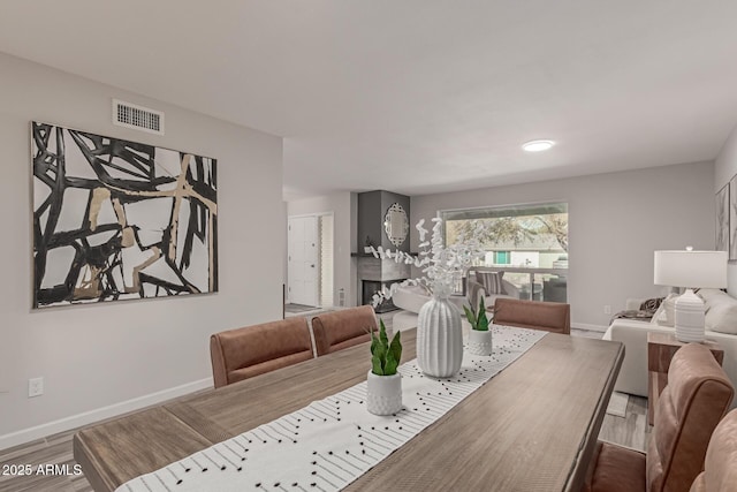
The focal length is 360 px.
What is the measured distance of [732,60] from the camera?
2207 millimetres

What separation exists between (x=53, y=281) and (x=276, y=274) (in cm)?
176

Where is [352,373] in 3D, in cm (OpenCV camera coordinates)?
(-6, 50, 139)

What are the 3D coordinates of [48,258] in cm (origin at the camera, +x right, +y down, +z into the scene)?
(-205, 8, 230)

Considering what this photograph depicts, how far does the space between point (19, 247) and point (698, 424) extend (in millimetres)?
3292

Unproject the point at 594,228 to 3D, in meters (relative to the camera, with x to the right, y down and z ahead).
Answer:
(3.48, -0.27, 5.54)

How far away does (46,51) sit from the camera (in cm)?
213

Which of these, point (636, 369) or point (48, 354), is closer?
point (48, 354)

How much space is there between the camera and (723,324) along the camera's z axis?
2.56 meters

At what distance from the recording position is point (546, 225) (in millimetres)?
6043

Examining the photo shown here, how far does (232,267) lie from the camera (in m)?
3.32

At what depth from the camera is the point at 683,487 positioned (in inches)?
35.5

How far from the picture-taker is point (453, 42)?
6.66 ft

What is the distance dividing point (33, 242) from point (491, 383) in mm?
2768

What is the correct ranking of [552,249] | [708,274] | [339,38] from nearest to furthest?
[339,38] < [708,274] < [552,249]

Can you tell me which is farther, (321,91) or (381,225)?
(381,225)

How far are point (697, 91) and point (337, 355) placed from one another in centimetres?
316

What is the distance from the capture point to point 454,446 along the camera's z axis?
2.91ft

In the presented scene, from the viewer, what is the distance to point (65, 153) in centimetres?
237

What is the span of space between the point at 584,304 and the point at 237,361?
5.72 m

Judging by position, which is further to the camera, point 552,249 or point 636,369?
point 552,249

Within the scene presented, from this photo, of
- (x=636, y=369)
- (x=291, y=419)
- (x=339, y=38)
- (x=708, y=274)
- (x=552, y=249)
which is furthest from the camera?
(x=552, y=249)

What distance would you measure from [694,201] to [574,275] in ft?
5.86
